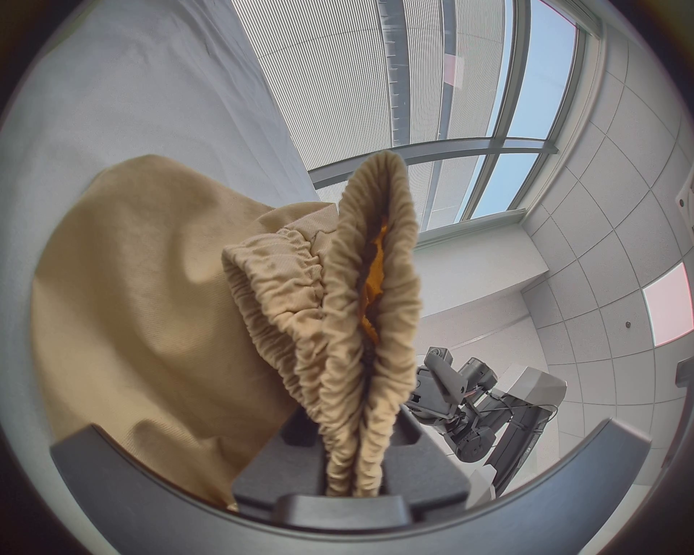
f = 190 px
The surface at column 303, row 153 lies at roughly 43.1 in from the camera.
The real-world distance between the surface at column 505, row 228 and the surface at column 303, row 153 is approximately 100.6 in.
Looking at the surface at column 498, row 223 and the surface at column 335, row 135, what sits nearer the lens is the surface at column 335, row 135.
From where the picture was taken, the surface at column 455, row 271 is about 74.8 in away.
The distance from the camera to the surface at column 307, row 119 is 34.9 in.
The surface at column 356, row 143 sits 43.7 in from the camera.
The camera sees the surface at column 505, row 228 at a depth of 77.7 in.
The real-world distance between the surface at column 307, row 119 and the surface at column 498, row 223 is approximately 96.2 in.
